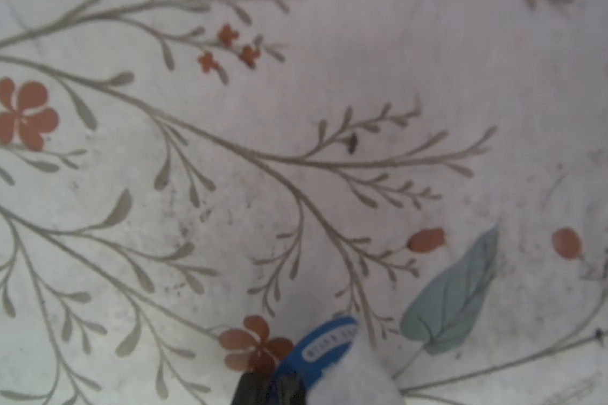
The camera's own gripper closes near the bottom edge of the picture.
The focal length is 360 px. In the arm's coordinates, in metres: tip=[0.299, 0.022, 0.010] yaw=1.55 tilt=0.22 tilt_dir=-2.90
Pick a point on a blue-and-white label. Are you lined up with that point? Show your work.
Blue-and-white label: pixel (339, 393)
Where the gripper would land: (272, 395)
Error right in the image ~ 0.017 m
Error up in the image ~ 0.006 m
Image right, in the arm's axes = (cos(yaw), sin(yaw)) = (cos(1.55), sin(1.55)) = (0.021, 1.000)
Image up, in the arm's axes = (-sin(yaw), cos(yaw)) = (-1.000, 0.021)
Move = error right * image right + error up * image up = 0.017 * (0.021, 1.000) + 0.006 * (-1.000, 0.021) = (-0.006, 0.017) m
Target = tip + move = (0.299, 0.022) + (-0.006, 0.017) = (0.293, 0.039) m
Distance to move = sqrt((-0.006)**2 + 0.017**2) = 0.018 m
Lined up (within 0.02 m)? 0.018 < 0.02, so yes
